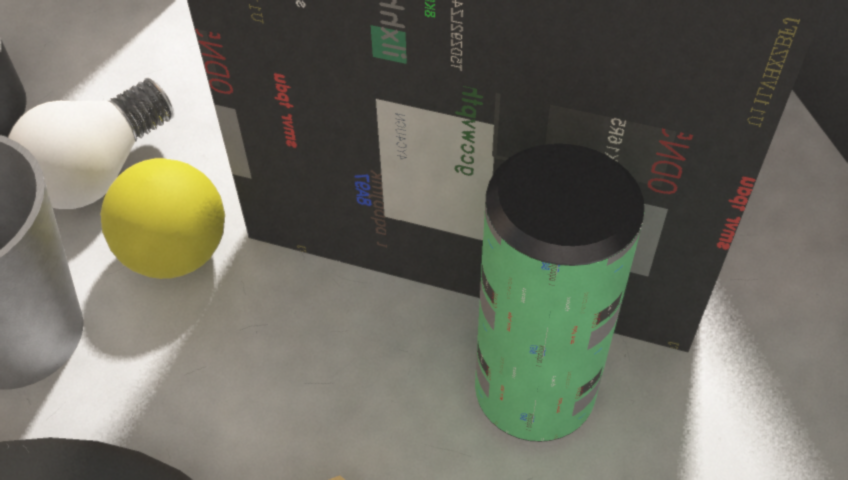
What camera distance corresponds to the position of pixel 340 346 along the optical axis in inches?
17.10

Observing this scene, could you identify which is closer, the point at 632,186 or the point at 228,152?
the point at 632,186

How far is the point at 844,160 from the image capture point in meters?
0.501

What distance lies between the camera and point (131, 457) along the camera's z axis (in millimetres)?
376

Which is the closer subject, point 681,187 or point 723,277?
point 681,187

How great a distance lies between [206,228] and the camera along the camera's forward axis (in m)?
0.431

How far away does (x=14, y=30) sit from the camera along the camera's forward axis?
1.894ft

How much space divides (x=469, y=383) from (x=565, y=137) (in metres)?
0.129

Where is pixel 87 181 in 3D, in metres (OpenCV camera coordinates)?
(-0.164, -0.028, 0.459)

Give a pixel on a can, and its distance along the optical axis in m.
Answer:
[552, 285], 0.310 m

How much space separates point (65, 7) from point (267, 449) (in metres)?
0.339

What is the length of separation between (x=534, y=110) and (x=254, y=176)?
0.148m

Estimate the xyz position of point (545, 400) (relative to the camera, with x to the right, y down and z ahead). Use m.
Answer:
(0.048, 0.063, 0.370)

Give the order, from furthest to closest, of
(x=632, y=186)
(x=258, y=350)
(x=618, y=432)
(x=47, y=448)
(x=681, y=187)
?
(x=258, y=350), (x=618, y=432), (x=47, y=448), (x=681, y=187), (x=632, y=186)

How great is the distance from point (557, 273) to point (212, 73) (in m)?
0.172

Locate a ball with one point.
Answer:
(162,218)

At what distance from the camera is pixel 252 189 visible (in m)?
0.440

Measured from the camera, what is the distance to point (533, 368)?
0.353 m

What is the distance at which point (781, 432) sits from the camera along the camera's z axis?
404 mm
